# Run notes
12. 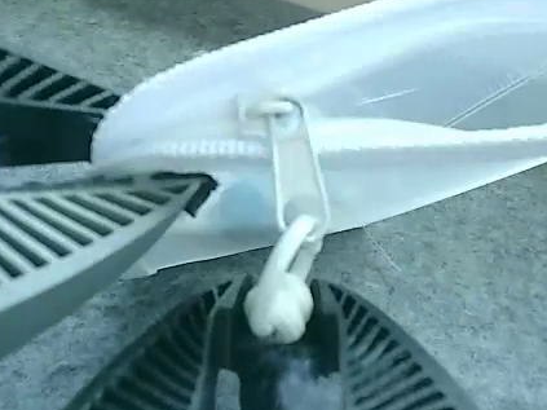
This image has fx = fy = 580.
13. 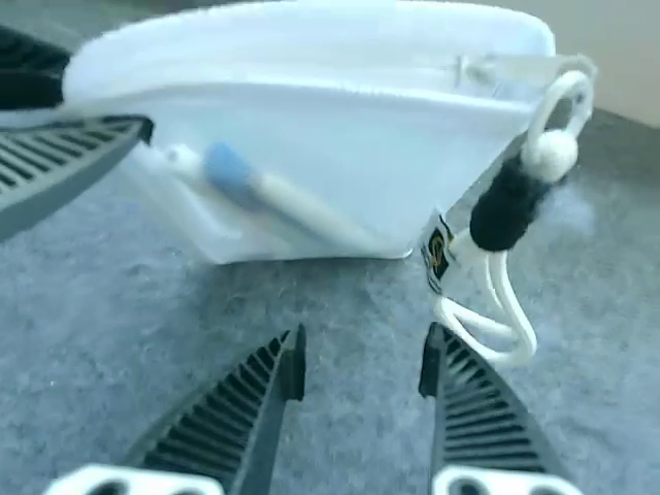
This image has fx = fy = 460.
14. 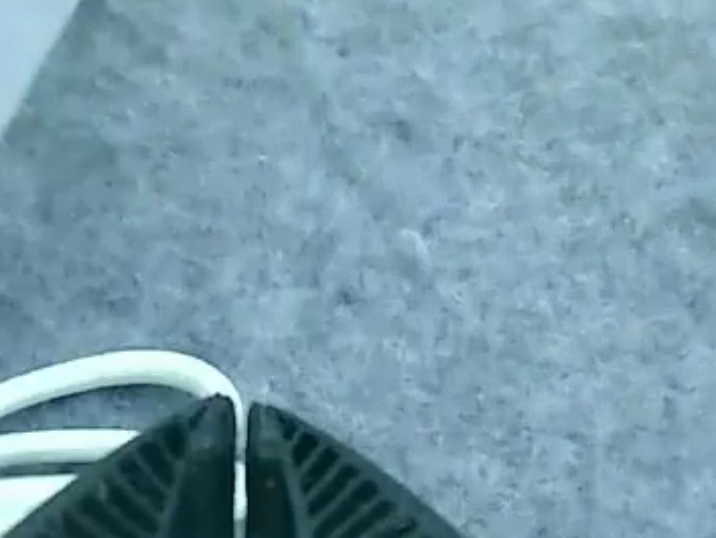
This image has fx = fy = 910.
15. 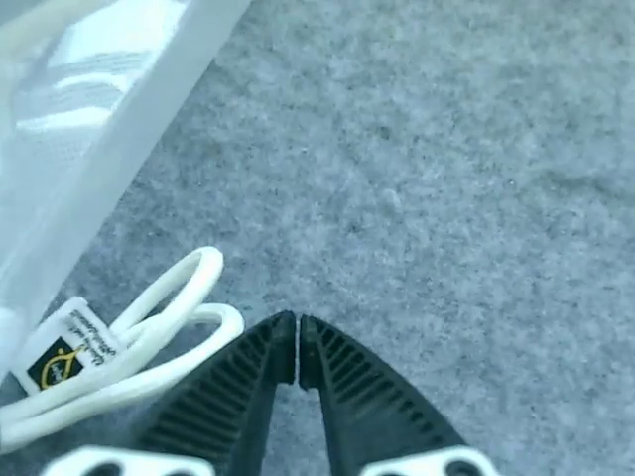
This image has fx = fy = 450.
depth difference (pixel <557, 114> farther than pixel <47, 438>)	3.3 centimeters
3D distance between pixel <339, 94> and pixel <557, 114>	8.2 centimeters
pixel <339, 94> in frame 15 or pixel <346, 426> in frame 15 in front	pixel <346, 426> in frame 15
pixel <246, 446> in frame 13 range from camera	8.5 centimeters
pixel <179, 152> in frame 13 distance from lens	15.9 centimeters
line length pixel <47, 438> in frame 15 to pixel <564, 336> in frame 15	16.6 centimeters
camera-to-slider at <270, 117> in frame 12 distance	12.1 centimeters
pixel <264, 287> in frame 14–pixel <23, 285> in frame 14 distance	4.6 centimeters
